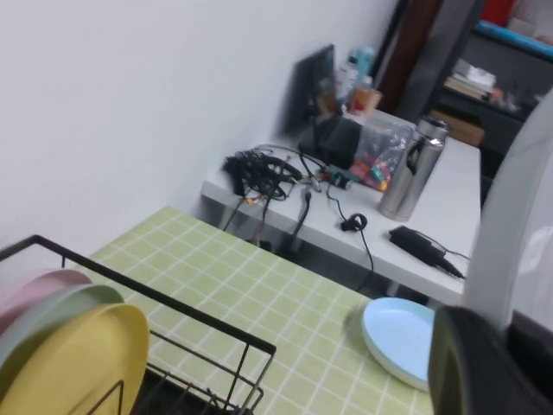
Operator: Answer this for the image: point [374, 166] closer to the camera than point [222, 199]?
[A] Yes [B] No
Robot: [B] No
Operator: Find the depth of the steel flask seen at [415, 169].
[A] 1.093 m [B] 0.539 m [C] 2.214 m [D] 4.487 m
Robot: [A] 1.093 m
Operator: distance from camera to point [181, 225]?
[A] 0.441 m [B] 0.957 m
Robot: [B] 0.957 m
Operator: Pick the farther one: point [218, 61] or point [299, 251].
[A] point [299, 251] [B] point [218, 61]
Robot: [A] point [299, 251]
Operator: Tell me how far into the scene point [86, 306] sits, measured from the camera.
[A] 0.438 m [B] 0.246 m
Robot: [A] 0.438 m
Operator: How far is point [421, 378] from where the picture was taken?
[A] 3.168 m [B] 0.718 m [C] 1.932 m [D] 1.178 m
Robot: [B] 0.718 m
Operator: What distance is there between point [222, 199] and the steel flask seen at [415, 169]?
[A] 0.407 m [B] 0.285 m
Robot: [A] 0.407 m
